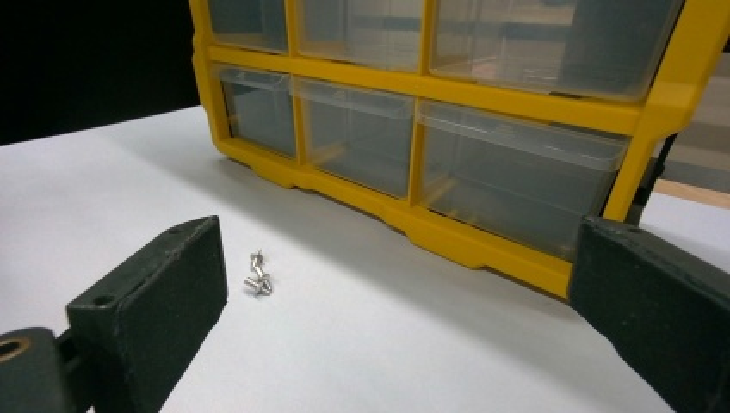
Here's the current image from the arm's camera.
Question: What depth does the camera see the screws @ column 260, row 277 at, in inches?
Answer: 10 in

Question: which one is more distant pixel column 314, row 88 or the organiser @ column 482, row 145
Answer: pixel column 314, row 88

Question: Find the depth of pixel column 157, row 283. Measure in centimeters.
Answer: 7 cm

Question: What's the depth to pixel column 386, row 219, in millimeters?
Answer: 289 mm

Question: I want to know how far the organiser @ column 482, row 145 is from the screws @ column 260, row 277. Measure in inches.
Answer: 6 in

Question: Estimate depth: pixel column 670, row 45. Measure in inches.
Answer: 6 in

